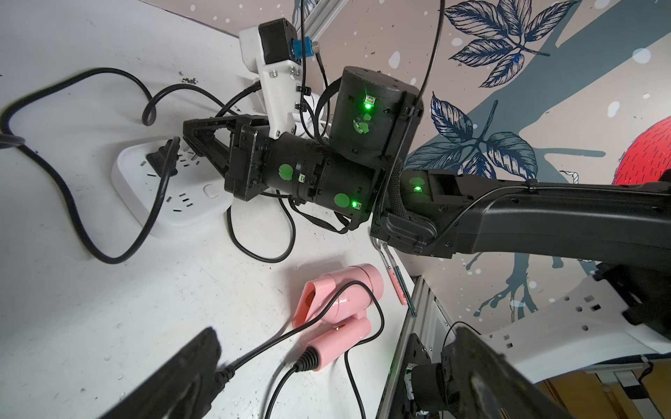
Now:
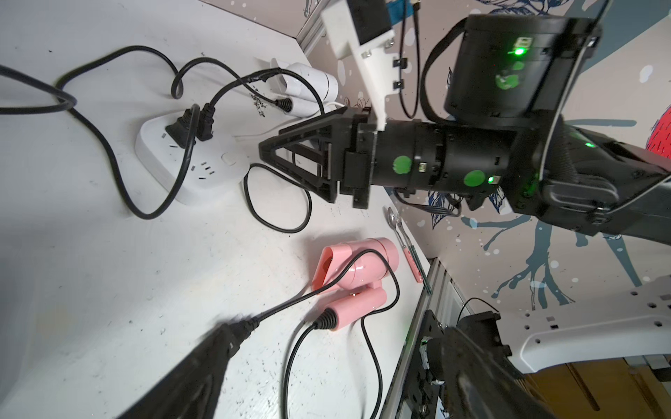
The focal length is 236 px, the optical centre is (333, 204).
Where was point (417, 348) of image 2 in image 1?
[402, 377]
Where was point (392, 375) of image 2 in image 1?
[376, 410]
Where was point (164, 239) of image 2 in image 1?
[128, 285]
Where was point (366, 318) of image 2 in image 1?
[350, 352]
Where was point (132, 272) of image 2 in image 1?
[87, 328]
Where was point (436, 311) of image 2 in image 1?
[420, 333]
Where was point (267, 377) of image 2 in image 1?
out of view
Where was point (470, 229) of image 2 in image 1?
hidden
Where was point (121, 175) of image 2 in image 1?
[79, 215]
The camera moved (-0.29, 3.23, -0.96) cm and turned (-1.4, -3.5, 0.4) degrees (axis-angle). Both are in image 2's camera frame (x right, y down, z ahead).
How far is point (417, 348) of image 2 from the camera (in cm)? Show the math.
Same point in image 1: (402, 377)
Lens distortion: small, but non-square pixels can throw off triangulation
Estimated depth ≈ 42.7 cm
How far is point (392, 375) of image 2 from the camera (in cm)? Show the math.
Same point in image 1: (376, 410)
Lens distortion: small, but non-square pixels can throw off triangulation
Estimated depth ≈ 37.3 cm
